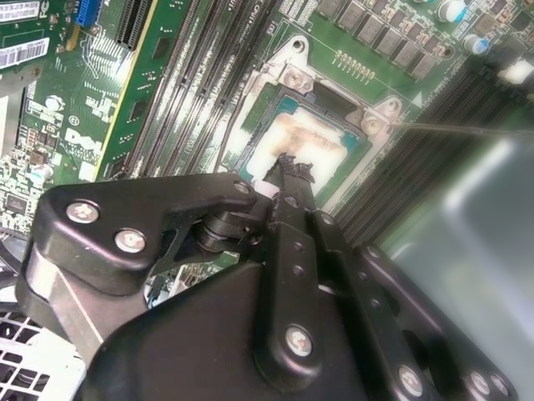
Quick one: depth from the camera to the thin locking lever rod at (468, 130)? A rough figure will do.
12 cm
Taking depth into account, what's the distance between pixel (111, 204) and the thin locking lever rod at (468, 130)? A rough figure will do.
12 cm
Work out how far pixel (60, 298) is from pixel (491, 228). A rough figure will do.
18 cm
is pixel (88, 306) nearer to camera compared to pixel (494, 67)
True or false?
True
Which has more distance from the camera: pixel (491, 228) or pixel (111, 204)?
Pixel (491, 228)
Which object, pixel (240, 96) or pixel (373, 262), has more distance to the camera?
Pixel (240, 96)
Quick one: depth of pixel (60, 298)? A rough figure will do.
7 cm
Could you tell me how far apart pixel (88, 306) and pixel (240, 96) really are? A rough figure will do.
12 cm
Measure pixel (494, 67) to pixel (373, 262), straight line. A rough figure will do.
10 cm
